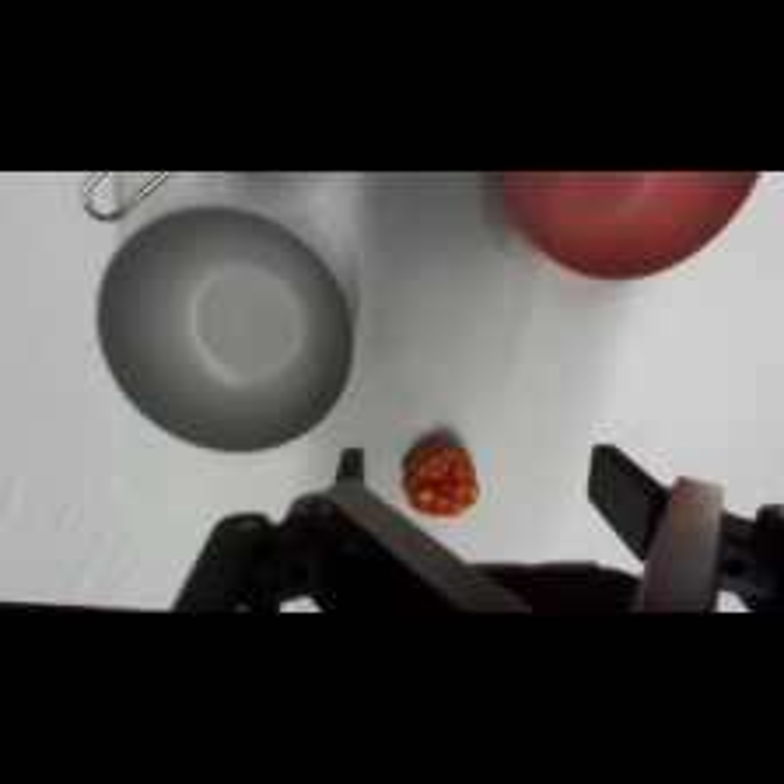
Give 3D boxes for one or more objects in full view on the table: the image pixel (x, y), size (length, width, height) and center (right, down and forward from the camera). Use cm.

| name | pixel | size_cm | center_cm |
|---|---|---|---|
| gray bowl | [222, 327] | [16.9, 16.8, 5.3] | [-11.9, -4.5, 32.9] |

